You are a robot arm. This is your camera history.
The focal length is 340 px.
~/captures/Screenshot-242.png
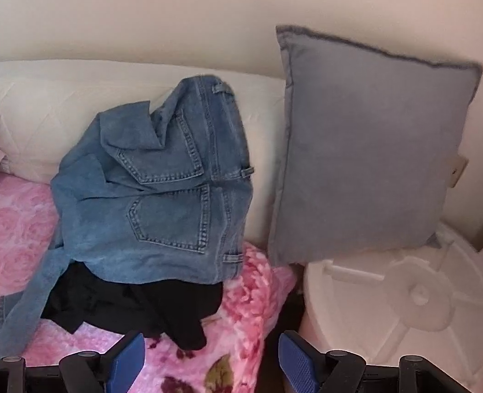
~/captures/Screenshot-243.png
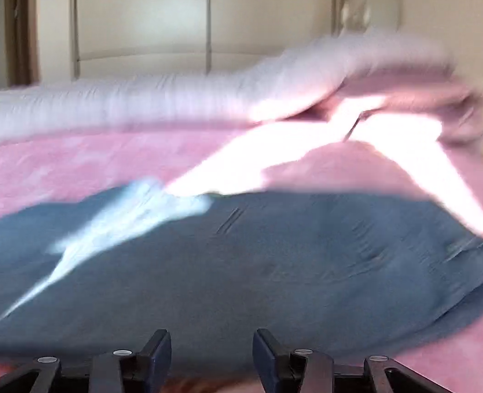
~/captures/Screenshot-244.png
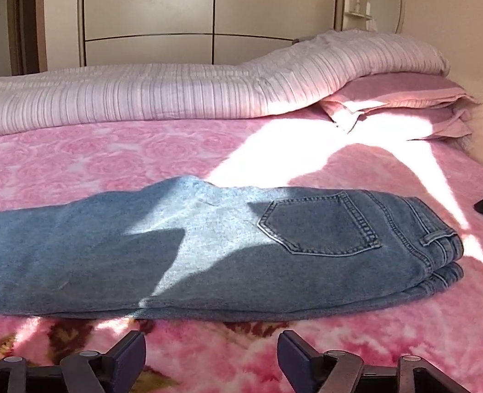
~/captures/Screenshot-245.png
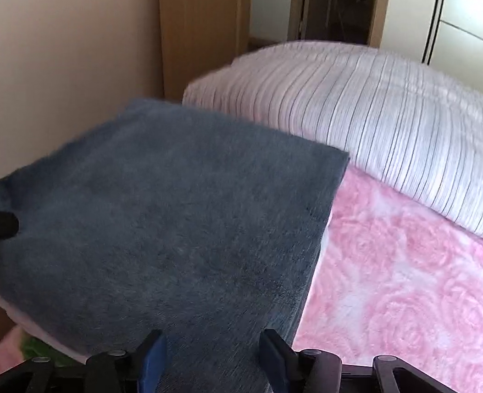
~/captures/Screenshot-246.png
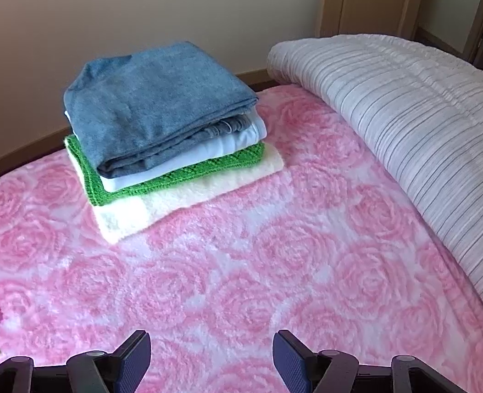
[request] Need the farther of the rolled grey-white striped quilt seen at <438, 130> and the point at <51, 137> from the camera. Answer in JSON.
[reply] {"value": "point at <51, 137>"}
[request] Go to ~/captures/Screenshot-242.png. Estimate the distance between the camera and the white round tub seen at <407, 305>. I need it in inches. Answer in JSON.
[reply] {"value_in": 23.4}
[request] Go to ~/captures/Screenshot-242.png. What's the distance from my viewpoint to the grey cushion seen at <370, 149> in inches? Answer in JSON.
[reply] {"value_in": 21.1}
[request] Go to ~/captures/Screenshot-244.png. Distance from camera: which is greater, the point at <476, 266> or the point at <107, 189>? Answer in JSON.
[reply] {"value": "point at <107, 189>"}
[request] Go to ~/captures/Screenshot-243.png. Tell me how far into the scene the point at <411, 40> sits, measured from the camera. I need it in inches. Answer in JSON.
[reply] {"value_in": 30.7}
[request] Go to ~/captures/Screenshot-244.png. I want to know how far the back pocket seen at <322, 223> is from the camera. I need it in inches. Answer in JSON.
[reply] {"value_in": 15.6}
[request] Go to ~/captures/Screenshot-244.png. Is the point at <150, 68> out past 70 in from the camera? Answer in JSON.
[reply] {"value": false}
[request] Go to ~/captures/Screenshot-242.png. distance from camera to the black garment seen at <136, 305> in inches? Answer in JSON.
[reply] {"value_in": 19.1}
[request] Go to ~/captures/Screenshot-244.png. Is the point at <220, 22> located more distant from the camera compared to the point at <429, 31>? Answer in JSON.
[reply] {"value": true}
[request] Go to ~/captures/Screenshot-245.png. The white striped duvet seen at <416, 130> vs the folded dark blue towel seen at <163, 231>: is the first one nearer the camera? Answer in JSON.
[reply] {"value": false}
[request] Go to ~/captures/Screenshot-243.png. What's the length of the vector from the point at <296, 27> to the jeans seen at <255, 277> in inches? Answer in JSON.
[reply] {"value_in": 79.9}
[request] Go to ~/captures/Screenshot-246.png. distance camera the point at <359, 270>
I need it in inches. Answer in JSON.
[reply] {"value_in": 19.9}
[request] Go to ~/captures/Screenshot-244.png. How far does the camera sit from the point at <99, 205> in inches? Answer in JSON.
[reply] {"value_in": 16.8}
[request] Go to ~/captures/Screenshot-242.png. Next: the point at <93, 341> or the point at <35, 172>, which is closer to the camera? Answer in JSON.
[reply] {"value": "point at <93, 341>"}
